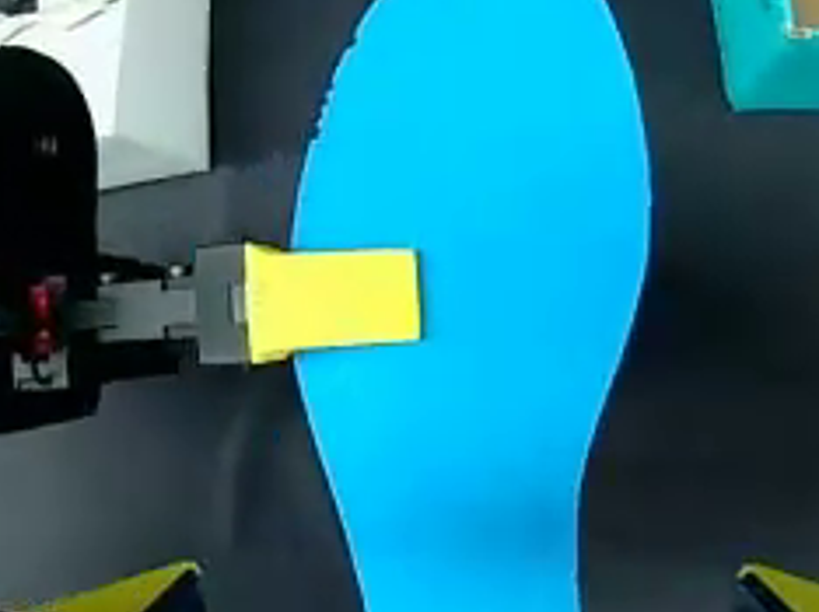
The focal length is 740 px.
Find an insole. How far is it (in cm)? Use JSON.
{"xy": [477, 148], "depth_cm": 17.6}
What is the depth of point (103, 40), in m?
0.550
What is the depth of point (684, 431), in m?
0.502
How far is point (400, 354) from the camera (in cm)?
17.6
